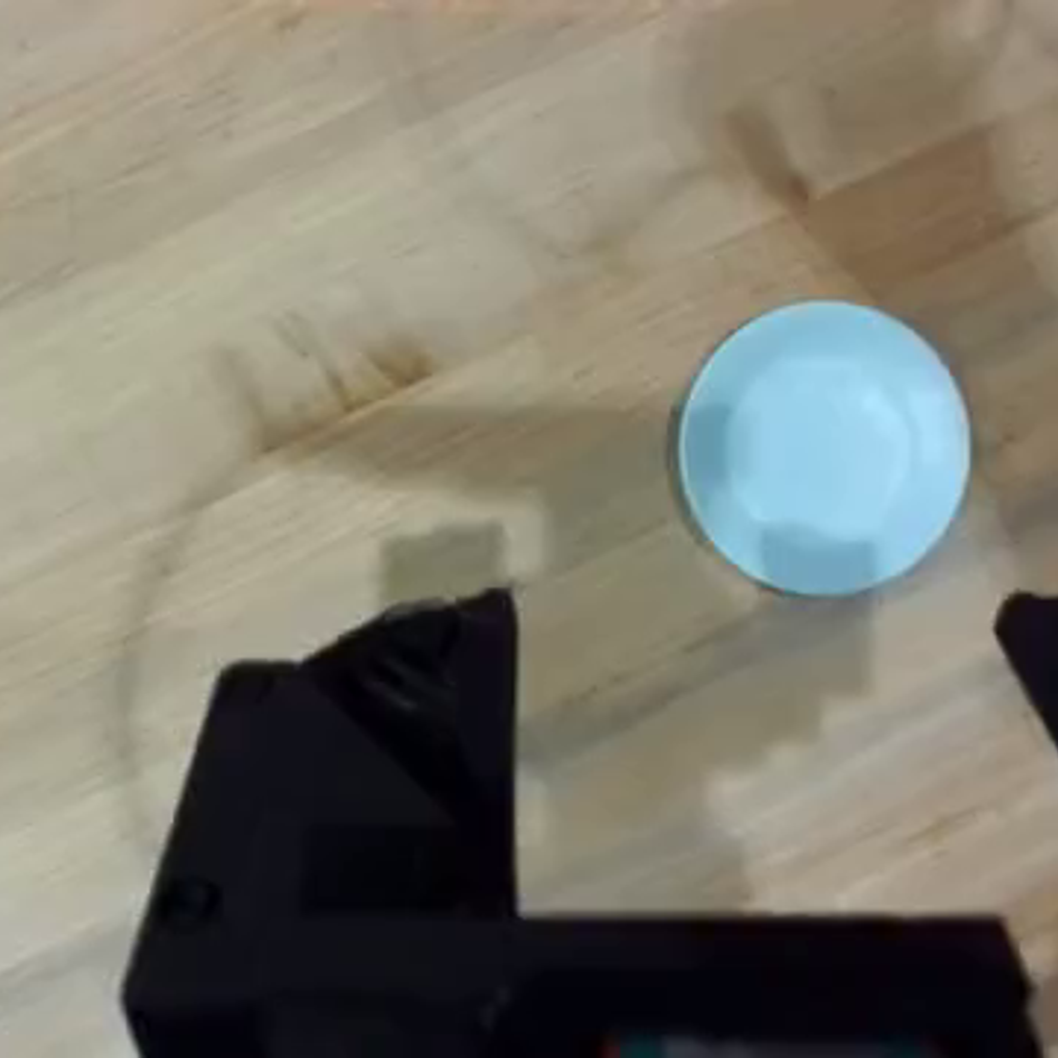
the light blue plate breadth ... 0.117 m.
the light blue plate depth from viewpoint ... 0.422 m.
